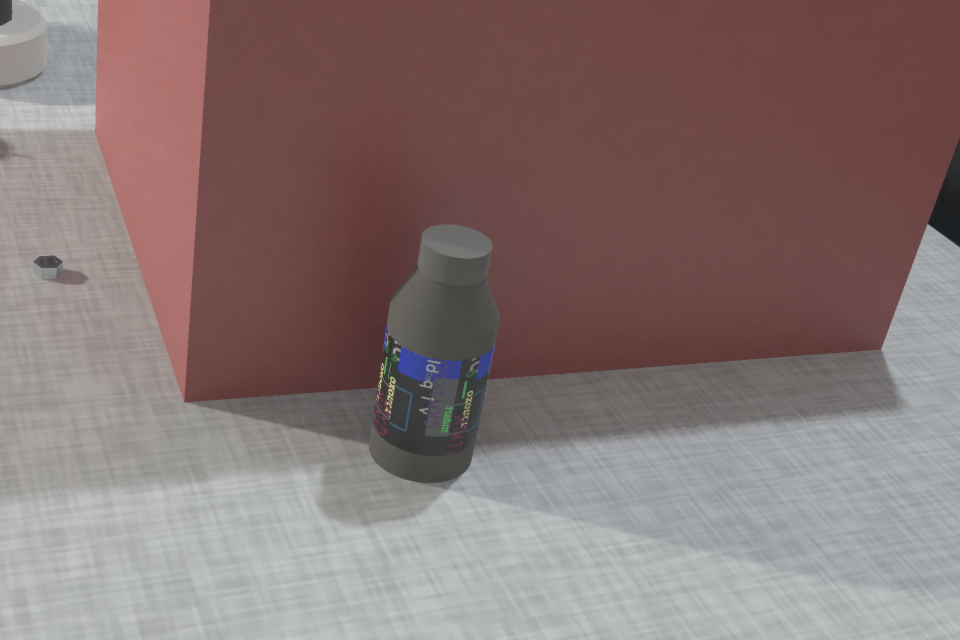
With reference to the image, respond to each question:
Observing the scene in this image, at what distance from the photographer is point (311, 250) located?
60.1 cm

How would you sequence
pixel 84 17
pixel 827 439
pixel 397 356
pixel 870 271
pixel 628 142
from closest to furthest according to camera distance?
pixel 397 356 → pixel 628 142 → pixel 827 439 → pixel 870 271 → pixel 84 17

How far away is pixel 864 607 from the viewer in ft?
1.879

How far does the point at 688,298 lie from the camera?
2.295ft

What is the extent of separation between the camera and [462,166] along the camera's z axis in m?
0.607

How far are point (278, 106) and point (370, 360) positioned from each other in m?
0.142

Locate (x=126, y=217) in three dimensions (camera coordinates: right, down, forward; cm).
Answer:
(-19.7, -5.7, 75.0)

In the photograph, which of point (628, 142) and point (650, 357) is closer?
point (628, 142)

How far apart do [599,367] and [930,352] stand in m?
0.215

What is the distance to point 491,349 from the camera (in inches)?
22.79

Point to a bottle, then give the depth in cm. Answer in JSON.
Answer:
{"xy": [436, 359], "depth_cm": 56.4}

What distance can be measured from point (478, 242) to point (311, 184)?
0.079 metres

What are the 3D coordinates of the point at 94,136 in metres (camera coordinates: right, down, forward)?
(-0.243, -0.116, 0.848)

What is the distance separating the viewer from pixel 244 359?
2.031ft

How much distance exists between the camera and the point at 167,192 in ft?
2.068

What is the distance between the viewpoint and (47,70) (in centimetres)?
92.6

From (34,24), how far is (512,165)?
1.449 ft

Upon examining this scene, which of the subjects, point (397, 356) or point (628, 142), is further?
point (628, 142)
